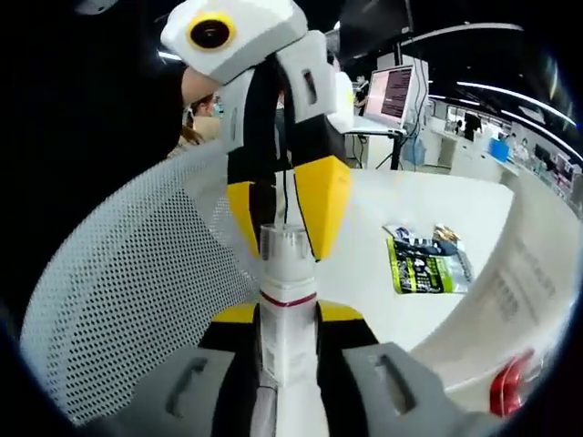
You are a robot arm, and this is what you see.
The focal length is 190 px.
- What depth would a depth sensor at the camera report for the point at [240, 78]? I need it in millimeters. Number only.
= 105
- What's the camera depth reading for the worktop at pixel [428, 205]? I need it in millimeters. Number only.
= 357
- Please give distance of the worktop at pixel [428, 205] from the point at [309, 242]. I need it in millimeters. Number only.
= 409
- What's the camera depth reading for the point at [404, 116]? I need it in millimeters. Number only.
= 452
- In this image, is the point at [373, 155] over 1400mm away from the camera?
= Yes.
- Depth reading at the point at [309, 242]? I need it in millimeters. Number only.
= 92
